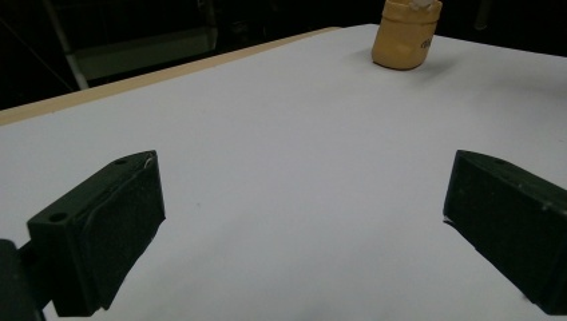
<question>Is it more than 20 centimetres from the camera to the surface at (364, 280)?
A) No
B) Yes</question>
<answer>A)</answer>
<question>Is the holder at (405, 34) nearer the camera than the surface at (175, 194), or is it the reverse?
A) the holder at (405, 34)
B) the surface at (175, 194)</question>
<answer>B)</answer>
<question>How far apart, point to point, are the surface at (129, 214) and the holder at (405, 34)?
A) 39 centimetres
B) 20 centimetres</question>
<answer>A)</answer>
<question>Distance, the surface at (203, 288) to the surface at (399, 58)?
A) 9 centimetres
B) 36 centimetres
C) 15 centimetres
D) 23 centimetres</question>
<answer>B)</answer>
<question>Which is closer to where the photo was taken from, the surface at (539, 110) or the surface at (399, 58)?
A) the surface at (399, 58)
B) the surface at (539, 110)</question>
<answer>B)</answer>
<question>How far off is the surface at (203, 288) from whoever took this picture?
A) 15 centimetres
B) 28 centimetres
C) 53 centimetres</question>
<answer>A)</answer>
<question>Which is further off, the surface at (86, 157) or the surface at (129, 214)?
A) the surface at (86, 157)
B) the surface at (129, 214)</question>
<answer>A)</answer>
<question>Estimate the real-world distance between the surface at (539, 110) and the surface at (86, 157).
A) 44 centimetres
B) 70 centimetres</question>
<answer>A)</answer>
